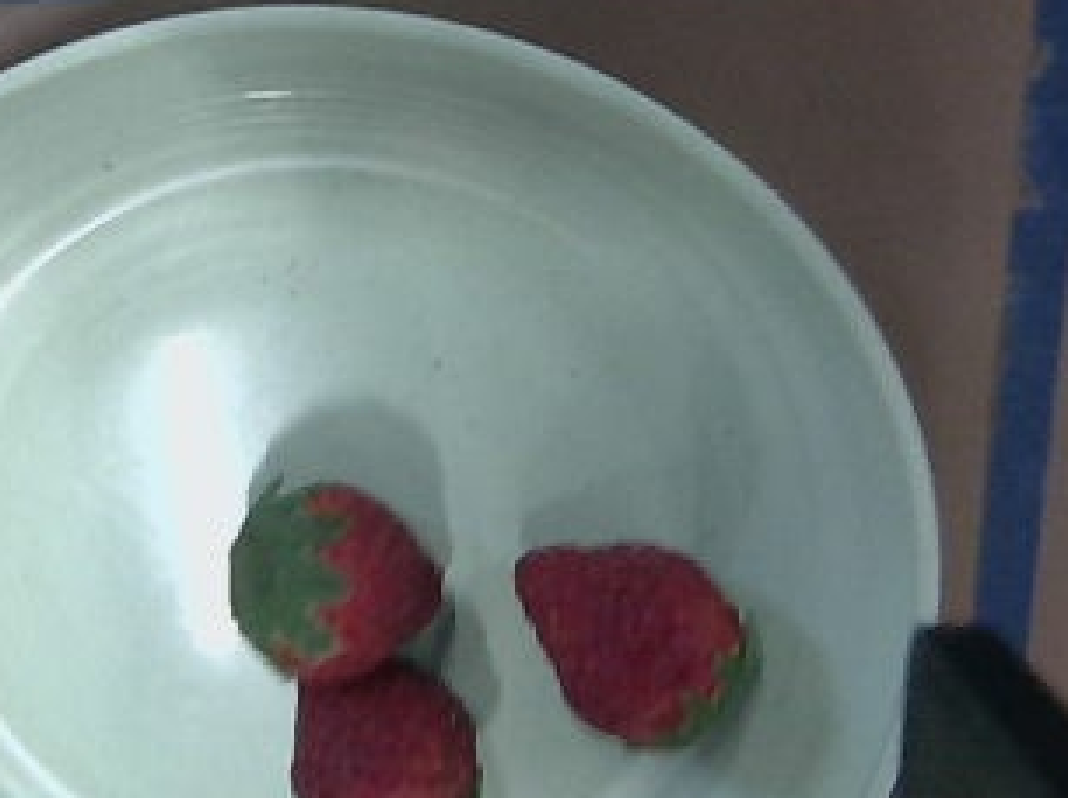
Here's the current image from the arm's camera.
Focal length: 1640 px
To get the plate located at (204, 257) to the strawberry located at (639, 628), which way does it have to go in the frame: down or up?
Down
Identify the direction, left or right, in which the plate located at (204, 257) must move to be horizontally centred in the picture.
Right
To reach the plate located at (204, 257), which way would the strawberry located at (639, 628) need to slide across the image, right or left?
Left
